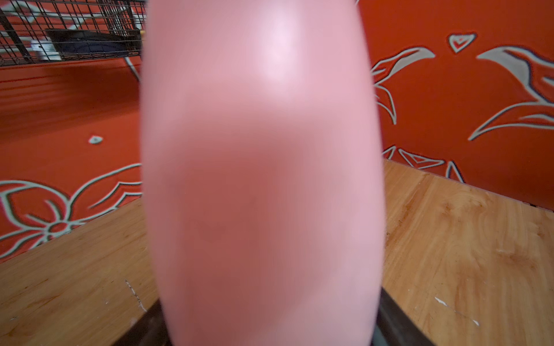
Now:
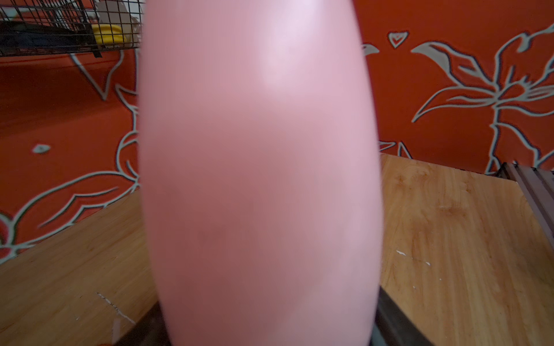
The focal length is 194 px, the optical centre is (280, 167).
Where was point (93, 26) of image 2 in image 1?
[142, 32]
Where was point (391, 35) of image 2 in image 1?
[453, 38]
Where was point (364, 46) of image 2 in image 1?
[417, 49]
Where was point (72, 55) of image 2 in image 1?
[125, 57]
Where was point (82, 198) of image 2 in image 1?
[125, 186]
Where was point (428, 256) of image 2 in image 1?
[476, 312]
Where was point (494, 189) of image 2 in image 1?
out of view
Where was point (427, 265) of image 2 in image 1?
[474, 324]
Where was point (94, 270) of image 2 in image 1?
[126, 257]
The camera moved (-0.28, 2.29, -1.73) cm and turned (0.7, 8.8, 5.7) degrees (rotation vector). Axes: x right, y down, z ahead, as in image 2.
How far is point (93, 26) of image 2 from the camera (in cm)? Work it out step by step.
Same point in image 1: (142, 32)
Lens distortion: small, but non-square pixels can throw off triangulation
Estimated depth ≈ 25.9 cm
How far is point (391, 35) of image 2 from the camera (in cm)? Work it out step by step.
Same point in image 1: (453, 38)
Lens distortion: small, but non-square pixels can throw off triangulation
Estimated depth ≈ 46.9 cm
